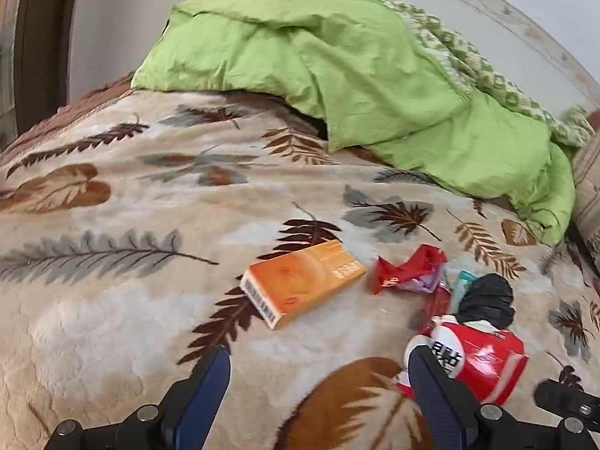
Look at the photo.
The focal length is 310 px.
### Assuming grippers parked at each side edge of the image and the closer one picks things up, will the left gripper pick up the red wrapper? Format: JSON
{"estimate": "no"}

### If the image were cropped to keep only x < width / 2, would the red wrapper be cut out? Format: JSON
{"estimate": "yes"}

